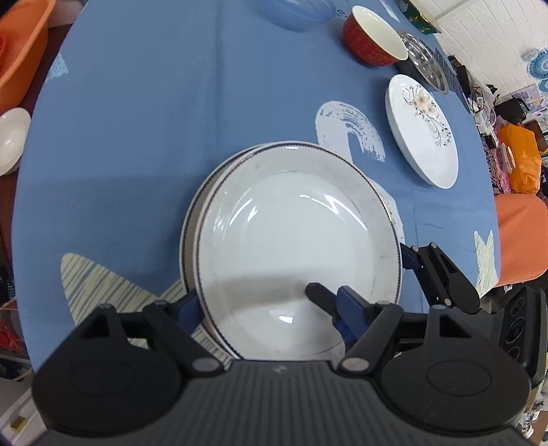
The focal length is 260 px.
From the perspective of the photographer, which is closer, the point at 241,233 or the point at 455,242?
the point at 241,233

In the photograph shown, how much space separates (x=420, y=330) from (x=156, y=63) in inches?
10.77

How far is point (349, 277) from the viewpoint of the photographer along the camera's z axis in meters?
0.187

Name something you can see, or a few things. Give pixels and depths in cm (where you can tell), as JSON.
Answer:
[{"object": "small white bowl", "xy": [12, 137]}, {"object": "orange chair", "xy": [521, 240]}, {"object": "floral plate", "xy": [421, 130], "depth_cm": 34.5}]

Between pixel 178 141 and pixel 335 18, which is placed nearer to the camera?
pixel 178 141

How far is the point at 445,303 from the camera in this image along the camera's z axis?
7.03 inches

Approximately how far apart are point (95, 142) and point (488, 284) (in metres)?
0.708

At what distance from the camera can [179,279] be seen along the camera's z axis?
0.174 m

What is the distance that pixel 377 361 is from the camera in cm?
6.0

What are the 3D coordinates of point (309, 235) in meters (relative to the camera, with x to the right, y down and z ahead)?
(0.020, 0.005, 0.186)

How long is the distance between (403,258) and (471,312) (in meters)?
0.086

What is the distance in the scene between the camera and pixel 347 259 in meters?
0.192

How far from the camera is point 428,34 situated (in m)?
0.515

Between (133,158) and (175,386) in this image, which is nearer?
(175,386)

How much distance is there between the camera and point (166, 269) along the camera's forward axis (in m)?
0.171

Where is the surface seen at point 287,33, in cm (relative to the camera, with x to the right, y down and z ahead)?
(0.6, -24.5, 25.5)

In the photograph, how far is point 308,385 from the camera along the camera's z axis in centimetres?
5.2

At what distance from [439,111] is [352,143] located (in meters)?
0.230
